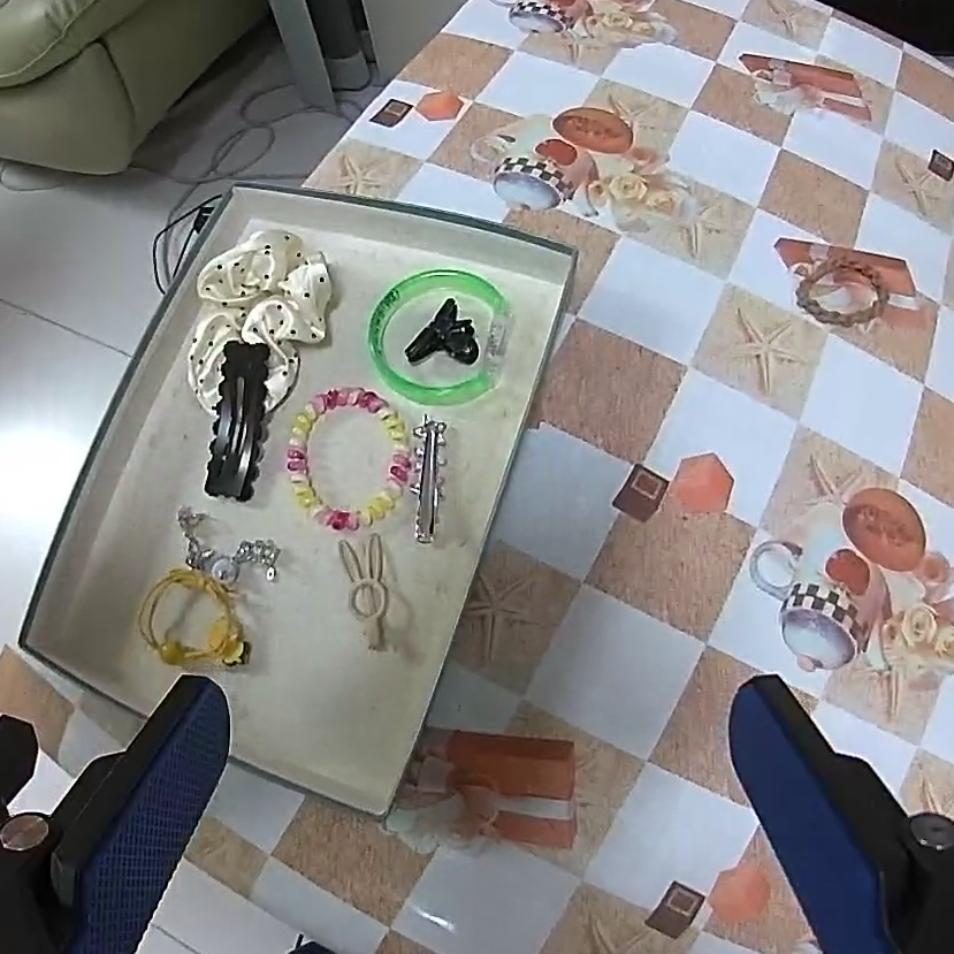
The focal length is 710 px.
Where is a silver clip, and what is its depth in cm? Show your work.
Location: (427, 482)
Opposite edges: (423, 543), (430, 418)
Size in the image = sqrt((430 - 423)^2 + (543 - 418)^2) = 125 px
Physical size ≈ 6.2 cm
Distance from the camera = focal length * physical size / size in the image = 710 * 6.2 / 125 = 35.2 cm
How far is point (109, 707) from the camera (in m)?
0.33
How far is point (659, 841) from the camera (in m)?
0.30
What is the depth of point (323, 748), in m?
0.32
